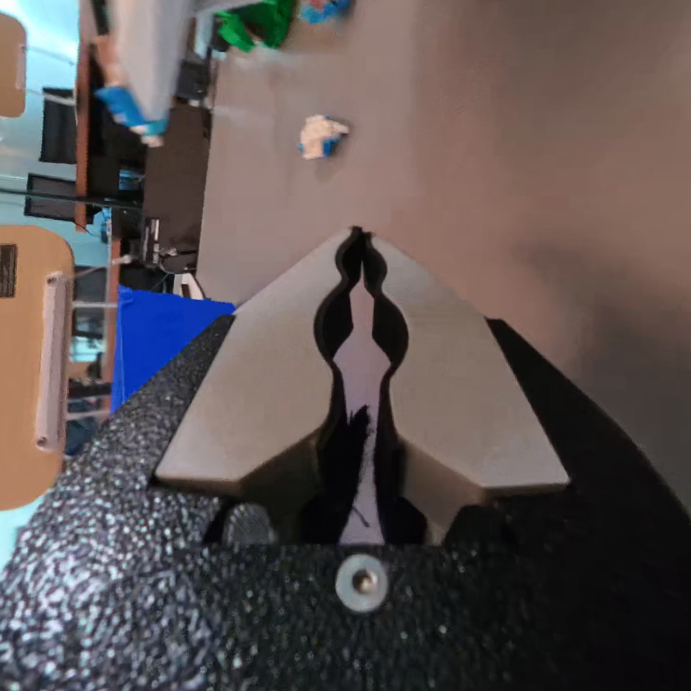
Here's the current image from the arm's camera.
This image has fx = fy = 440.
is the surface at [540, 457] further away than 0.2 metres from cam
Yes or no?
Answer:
No
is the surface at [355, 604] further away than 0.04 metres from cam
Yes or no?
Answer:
Yes
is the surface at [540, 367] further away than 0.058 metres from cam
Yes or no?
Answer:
Yes
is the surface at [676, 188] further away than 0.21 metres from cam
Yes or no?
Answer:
No
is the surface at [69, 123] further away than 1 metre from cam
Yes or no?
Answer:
Yes
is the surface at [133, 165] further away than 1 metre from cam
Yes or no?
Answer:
Yes
